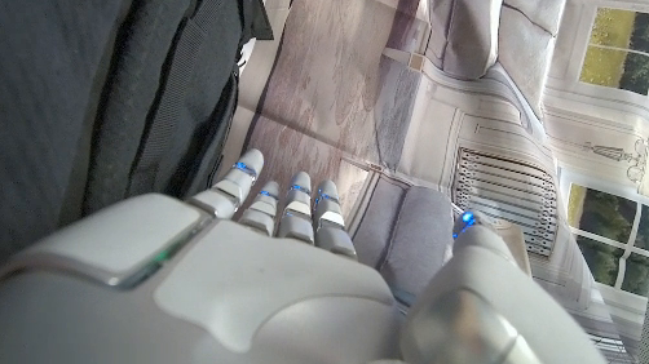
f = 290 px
Input: Point 357,66 is less than 64 cm from camera, true?
Options: Yes | No
Output: Yes
Input: which is deeper point 641,102 or point 95,49
Options: point 95,49 | point 641,102
Output: point 641,102
Input: Compute the norm of the vector from point 95,49 to point 468,93.
Options: 17 cm | 30 cm | 53 cm
Output: 53 cm
Input: Tell me the distance between the camera and point 468,93.
Options: 106 cm | 50 cm
Output: 50 cm
Input: Quick one: depth of point 312,5?
Options: 46 cm | 90 cm | 177 cm
Output: 46 cm
